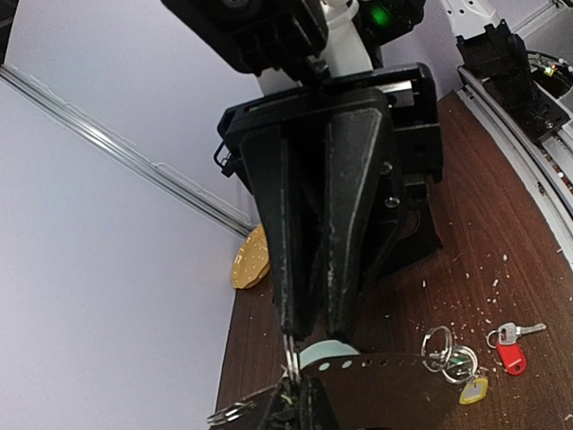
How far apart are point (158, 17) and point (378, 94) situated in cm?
66.1

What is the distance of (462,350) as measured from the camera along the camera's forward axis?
294 mm

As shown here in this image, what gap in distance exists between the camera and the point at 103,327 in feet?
1.83

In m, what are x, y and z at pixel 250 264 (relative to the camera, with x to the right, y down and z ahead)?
(-0.093, 0.129, 0.826)

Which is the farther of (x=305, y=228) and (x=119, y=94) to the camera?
(x=119, y=94)

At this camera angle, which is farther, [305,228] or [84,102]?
[84,102]

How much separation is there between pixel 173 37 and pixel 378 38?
561mm

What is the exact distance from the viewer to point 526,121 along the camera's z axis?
1.167 feet

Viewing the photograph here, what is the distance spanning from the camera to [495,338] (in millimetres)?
271

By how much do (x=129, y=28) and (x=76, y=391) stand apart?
753mm

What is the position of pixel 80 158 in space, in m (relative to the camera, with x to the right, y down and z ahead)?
(-0.542, -0.150, 0.713)

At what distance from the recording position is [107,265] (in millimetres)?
637

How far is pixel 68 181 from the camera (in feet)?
2.17

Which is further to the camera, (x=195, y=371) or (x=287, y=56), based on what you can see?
(x=195, y=371)

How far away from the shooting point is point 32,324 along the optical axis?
457 millimetres

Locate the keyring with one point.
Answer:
(289, 362)

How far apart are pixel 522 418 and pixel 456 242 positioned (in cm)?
24.0

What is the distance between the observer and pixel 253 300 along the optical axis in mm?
734
